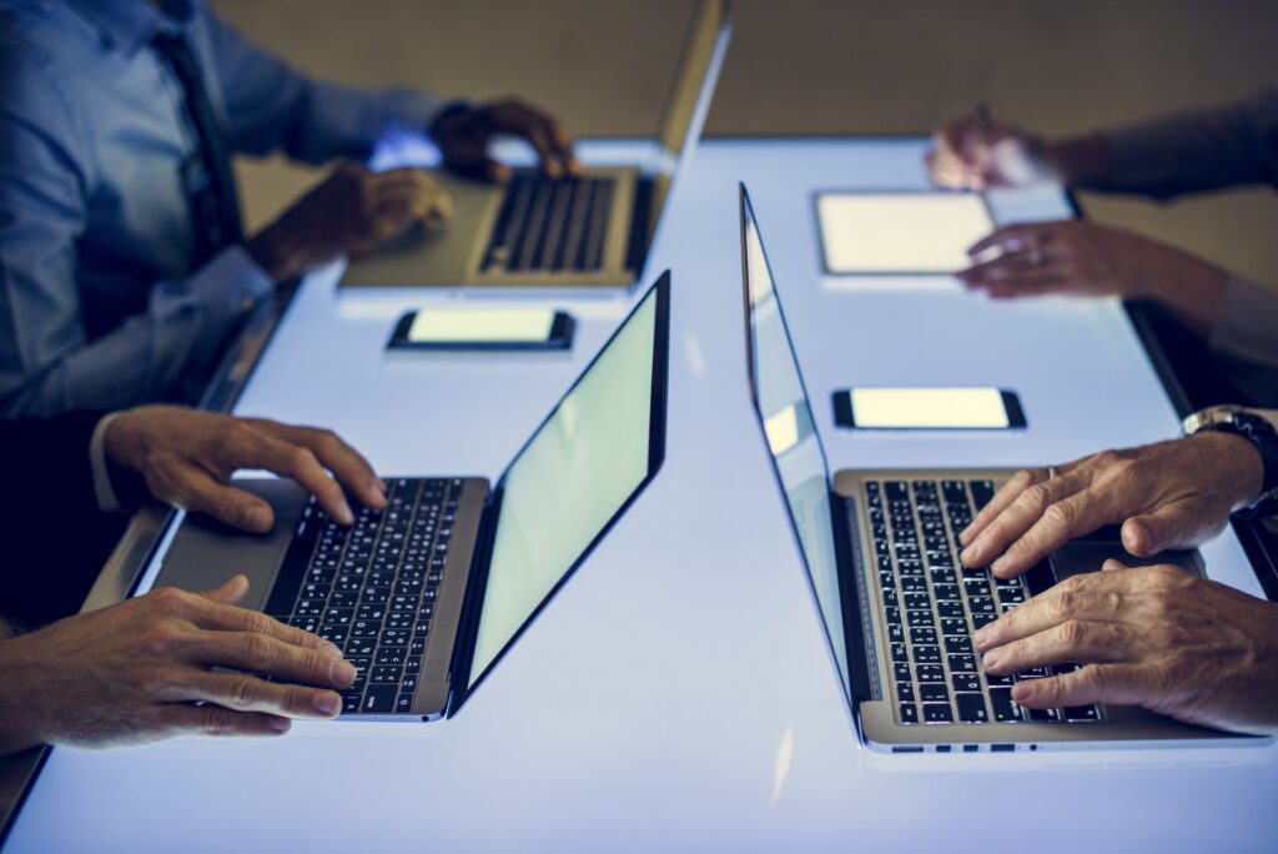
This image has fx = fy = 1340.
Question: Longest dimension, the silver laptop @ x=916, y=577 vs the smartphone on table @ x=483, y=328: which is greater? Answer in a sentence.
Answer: Of the silver laptop @ x=916, y=577 and the smartphone on table @ x=483, y=328, the object with the longer maximum extent is the silver laptop.

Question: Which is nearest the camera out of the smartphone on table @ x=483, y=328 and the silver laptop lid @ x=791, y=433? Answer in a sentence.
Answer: Between the smartphone on table @ x=483, y=328 and the silver laptop lid @ x=791, y=433, the one more in the foreground is the silver laptop lid.

